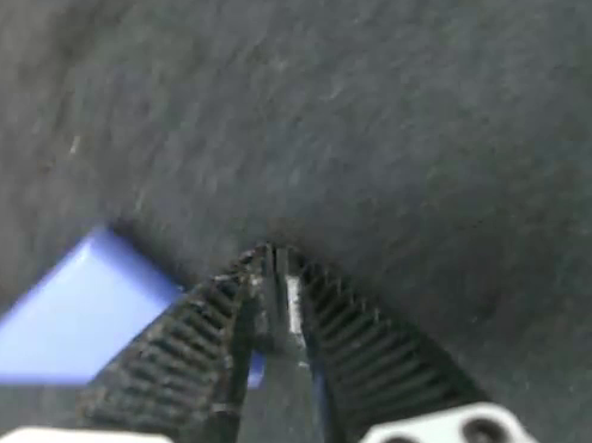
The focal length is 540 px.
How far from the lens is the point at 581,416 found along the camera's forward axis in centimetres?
13.5

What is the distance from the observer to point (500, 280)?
0.119 metres

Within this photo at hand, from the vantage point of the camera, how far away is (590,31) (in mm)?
97

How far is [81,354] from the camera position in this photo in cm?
12.4

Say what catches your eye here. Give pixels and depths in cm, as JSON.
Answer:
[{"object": "blue triangle", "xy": [67, 319], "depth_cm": 12.0}]

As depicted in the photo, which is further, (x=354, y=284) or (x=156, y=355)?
(x=354, y=284)

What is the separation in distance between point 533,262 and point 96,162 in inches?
3.70

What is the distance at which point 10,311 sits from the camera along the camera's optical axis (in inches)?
4.90

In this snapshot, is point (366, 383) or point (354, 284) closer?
point (366, 383)

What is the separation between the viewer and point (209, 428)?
0.085 meters

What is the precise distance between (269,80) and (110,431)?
0.064 metres

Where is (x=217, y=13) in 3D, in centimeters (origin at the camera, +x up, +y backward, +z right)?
(3.8, -9.7, -1.4)

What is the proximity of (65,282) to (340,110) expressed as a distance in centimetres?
6.7

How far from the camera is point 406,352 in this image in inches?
3.75

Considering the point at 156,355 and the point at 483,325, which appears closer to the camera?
the point at 156,355

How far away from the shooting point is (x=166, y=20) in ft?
0.321

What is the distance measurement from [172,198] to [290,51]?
3.8 centimetres

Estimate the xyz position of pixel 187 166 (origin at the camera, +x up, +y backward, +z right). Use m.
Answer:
(0.011, -0.110, -0.022)
